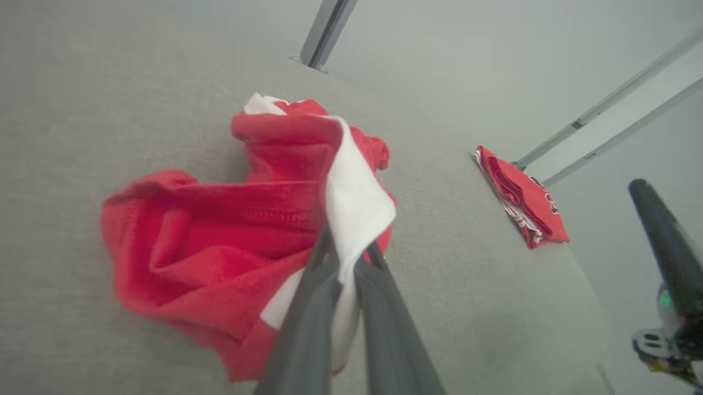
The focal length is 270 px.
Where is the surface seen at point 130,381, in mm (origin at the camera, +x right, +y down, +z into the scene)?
(-107, 83, 125)

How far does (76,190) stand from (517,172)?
1.959 feet

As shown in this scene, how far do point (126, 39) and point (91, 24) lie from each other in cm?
2.8

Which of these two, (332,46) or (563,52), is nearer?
(332,46)

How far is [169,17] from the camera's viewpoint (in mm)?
287

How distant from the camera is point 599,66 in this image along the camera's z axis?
32.32 inches

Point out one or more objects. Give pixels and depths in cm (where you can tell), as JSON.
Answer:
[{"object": "jersey", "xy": [522, 197], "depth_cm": 43.4}, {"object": "red garment", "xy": [209, 214]}]

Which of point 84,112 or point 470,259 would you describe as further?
point 470,259

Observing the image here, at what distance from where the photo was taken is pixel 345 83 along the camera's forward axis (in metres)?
0.41

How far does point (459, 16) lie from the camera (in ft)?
2.13

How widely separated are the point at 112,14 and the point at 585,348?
2.254 feet

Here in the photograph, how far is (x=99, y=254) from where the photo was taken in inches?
5.51

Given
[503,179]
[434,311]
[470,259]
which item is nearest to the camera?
[434,311]

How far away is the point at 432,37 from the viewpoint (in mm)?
686

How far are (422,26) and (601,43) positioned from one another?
577mm

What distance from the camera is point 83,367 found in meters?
0.12

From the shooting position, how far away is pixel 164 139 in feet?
0.63

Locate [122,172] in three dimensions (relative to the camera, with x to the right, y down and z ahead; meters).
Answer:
(-0.144, -0.024, 0.166)
